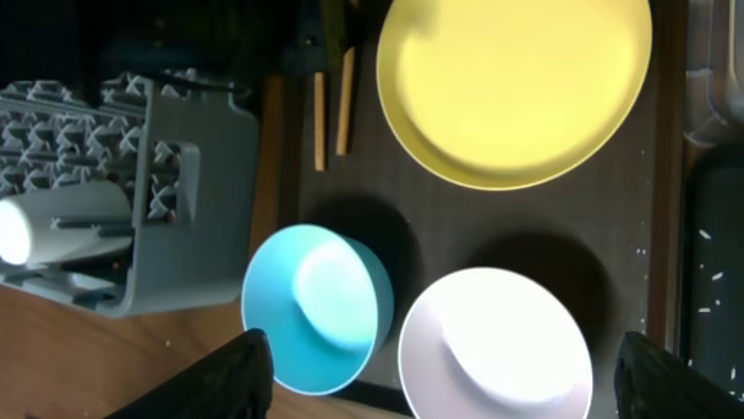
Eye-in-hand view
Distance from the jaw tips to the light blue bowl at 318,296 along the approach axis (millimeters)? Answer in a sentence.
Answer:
In the gripper's forward direction, the gap from the tips to the light blue bowl at 318,296 measures 243 millimeters.
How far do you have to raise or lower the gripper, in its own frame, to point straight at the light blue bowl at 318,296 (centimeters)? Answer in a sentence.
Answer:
The TCP, moving up or down in the gripper's frame to center on the light blue bowl at 318,296, needs to go 15.9 centimeters down.
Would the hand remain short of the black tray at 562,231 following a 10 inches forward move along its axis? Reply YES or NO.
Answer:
NO
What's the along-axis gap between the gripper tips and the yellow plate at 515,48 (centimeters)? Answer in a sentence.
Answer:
Projected onto the approach axis, the distance from the fingertips to the yellow plate at 515,48 comes to 26.8 centimeters.
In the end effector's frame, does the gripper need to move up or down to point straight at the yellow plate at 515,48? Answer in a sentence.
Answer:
To aim directly at the yellow plate at 515,48, the end effector must shift, in its own frame, up.
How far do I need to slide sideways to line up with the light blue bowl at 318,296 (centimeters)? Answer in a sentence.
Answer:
Measured left/right from the fingertips, the light blue bowl at 318,296 sits 9.9 centimeters to the left.
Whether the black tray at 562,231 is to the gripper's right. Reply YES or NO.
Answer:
YES
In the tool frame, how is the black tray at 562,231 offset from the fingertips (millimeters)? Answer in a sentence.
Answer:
The fingertips will meet the black tray at 562,231 after a gripper-frame move of 81 millimeters to the right, 77 millimeters down and 203 millimeters forward.
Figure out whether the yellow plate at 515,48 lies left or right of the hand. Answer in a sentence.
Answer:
For alignment with the yellow plate at 515,48, the direction of travel is right.
